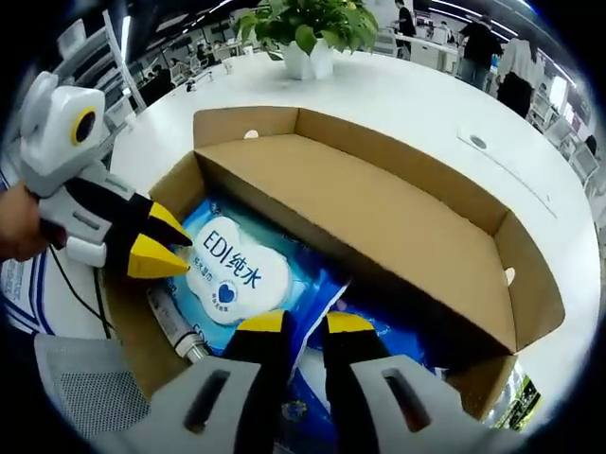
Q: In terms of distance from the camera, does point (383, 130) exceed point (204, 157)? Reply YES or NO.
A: YES
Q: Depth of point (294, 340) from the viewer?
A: roughly 10.0 cm
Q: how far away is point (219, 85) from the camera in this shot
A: roughly 60.7 cm
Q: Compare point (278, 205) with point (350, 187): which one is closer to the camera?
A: point (278, 205)
